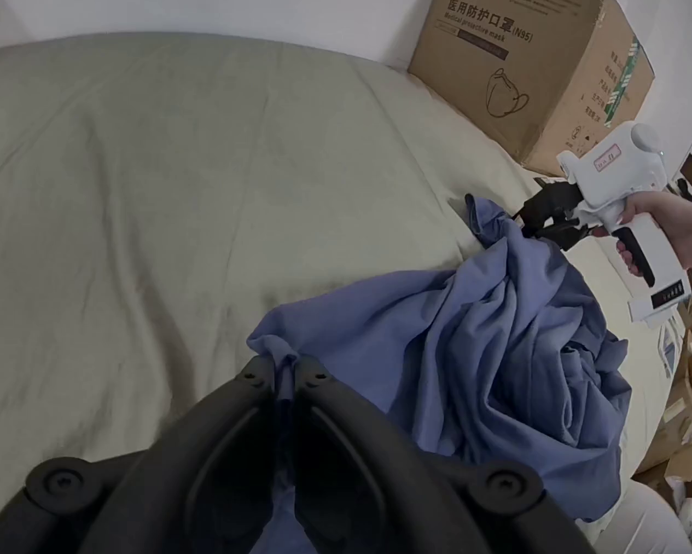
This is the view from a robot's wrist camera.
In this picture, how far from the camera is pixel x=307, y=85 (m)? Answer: The depth of pixel x=307, y=85 is 0.493m.
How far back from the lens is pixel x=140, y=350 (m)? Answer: The camera is separated from pixel x=140, y=350 by 0.149m.
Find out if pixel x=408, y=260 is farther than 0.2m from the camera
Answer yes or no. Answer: Yes
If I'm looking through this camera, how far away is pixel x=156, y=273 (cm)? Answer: The camera sees pixel x=156, y=273 at a depth of 18.1cm.
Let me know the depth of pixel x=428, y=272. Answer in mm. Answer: Seen from the camera, pixel x=428, y=272 lies at a depth of 249mm.
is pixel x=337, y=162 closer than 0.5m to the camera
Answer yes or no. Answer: Yes
